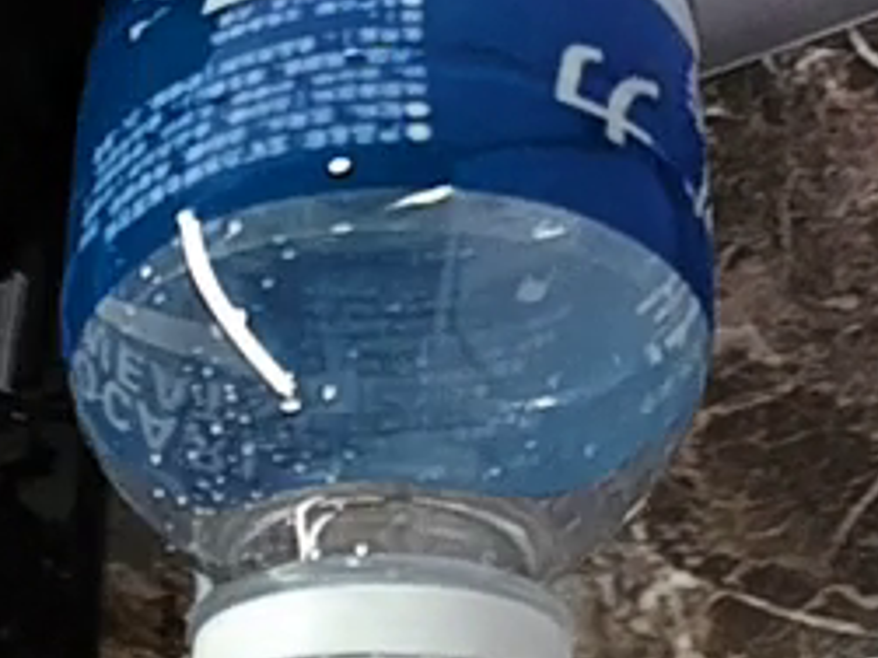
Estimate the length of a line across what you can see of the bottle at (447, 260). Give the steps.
Physical span ≈ 6.3 cm
Endpoints: (68, 260), (711, 260)
Span in the image = 711 - 68 = 643 px
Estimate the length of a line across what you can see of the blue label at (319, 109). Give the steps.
Physical span ≈ 6.6 cm
Endpoints: (83, 124), (698, 87)
Span in the image = √((698 - 83)² + (124 - 87)²) = 616 px
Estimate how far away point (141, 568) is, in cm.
42.9
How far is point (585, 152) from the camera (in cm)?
11.0
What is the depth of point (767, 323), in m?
0.408
